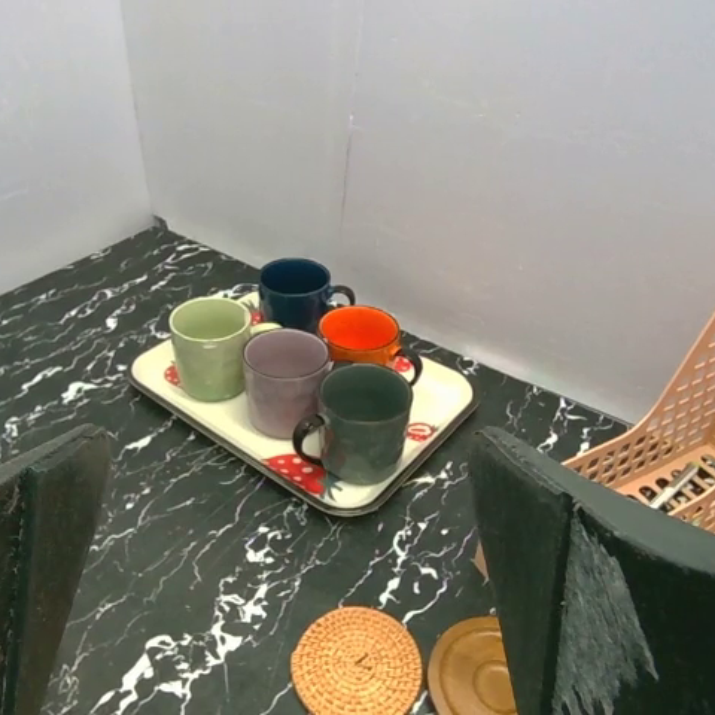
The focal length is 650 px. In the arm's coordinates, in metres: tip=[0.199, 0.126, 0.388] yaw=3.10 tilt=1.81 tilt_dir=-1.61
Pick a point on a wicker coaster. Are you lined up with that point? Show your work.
Wicker coaster: pixel (355, 659)
Where the gripper would land if lowered straight down: below the image
Error right in the image ≈ 0.039 m
Error up in the image ≈ 0.156 m
Image right, in the arm's axes = (cos(yaw), sin(yaw)) = (cos(3.10), sin(3.10)) = (-0.999, 0.042)
Image up, in the arm's axes = (-sin(yaw), cos(yaw)) = (-0.042, -0.999)
Move = error right × image right + error up × image up = 0.039 × (-0.999, 0.042) + 0.156 × (-0.042, -0.999) = (-0.046, -0.154) m
New position = tip + move = (0.199, 0.126) + (-0.046, -0.154) = (0.153, -0.028) m
Length of the move = √((-0.046)² + (-0.154)²) = 0.161 m
Lined up (within 0.02 m)? 0.161 ≥ 0.02, so no
